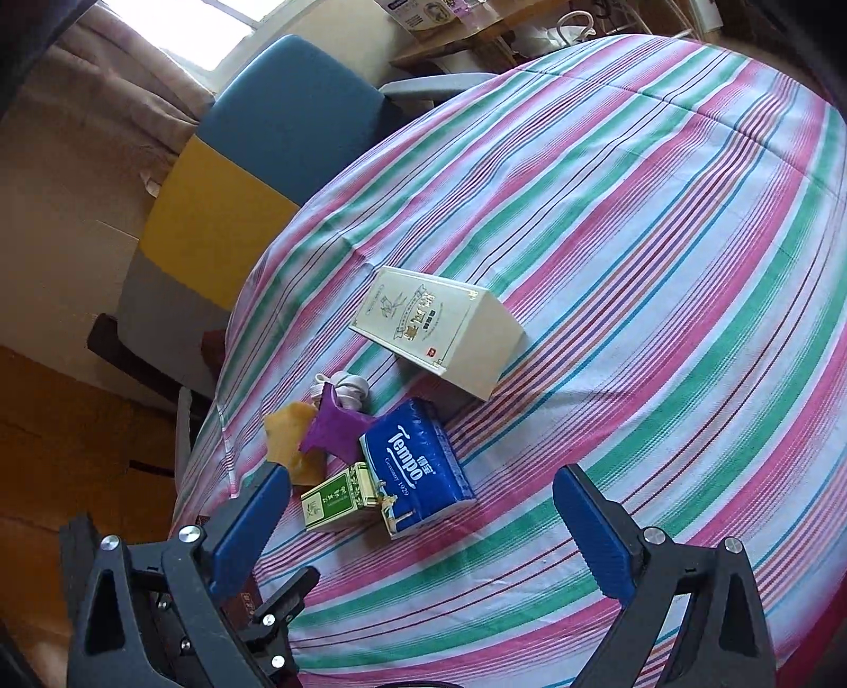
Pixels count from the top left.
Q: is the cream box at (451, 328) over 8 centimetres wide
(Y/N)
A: N
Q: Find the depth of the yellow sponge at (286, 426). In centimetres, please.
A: 26.6 centimetres
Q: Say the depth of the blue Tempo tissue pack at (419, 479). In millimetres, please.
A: 173 millimetres
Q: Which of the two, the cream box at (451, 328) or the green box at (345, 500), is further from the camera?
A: the green box
